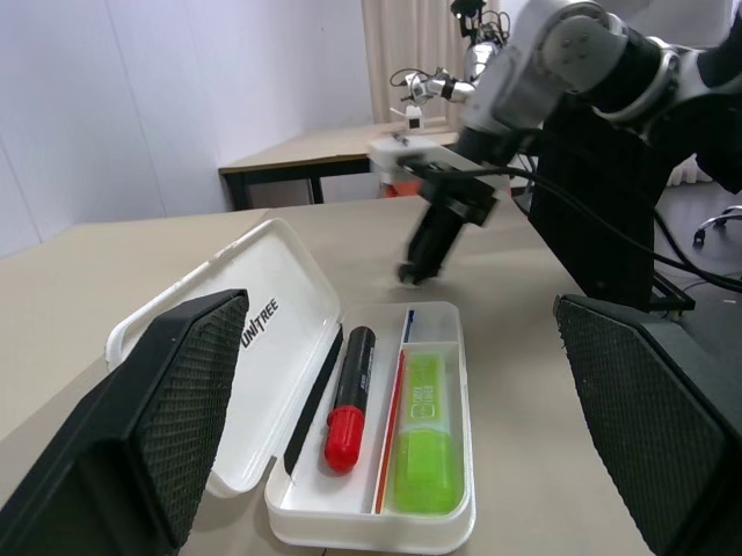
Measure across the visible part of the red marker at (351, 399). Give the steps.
Actual span ≈ 1.8 cm
Endpoints: (335, 397), (367, 402)
Span in the image = √((367 - 335)² + (402 - 397)²) = 32 px
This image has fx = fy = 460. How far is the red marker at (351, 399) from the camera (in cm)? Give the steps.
Distance from the camera = focal length · actual span / span in the image = 460 · 1.8 / 32 = 25.9 cm
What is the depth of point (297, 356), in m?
0.281
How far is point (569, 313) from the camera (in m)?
0.098
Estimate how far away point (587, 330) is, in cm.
8.9
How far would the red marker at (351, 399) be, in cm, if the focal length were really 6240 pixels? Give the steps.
Distance from the camera = focal length · actual span / span in the image = 6240 · 1.8 / 32 = 351.0 cm
